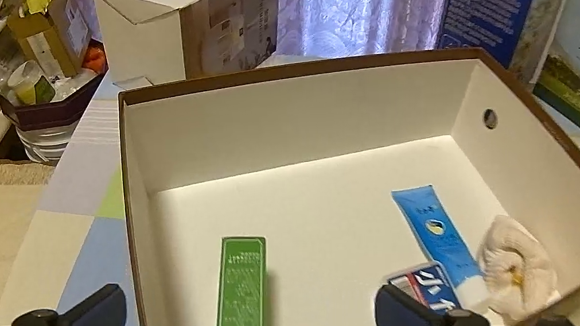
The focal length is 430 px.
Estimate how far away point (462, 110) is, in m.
0.414
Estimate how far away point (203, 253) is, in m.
0.351
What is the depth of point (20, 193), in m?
0.753
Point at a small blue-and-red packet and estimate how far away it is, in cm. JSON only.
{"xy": [421, 284], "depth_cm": 29.4}
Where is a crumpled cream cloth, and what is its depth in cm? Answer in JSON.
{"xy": [518, 273], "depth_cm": 28.7}
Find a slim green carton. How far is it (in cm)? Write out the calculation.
Location: (241, 316)
Opposite edges: (217, 320), (265, 320)
Size in pixels = 265 - 217 = 48 px
True size ~ 2.9 cm
Depth = focal length * true size / size in pixels = 430 * 2.9 / 48 = 26.0 cm
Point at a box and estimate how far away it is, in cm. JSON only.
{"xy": [320, 98], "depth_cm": 35.9}
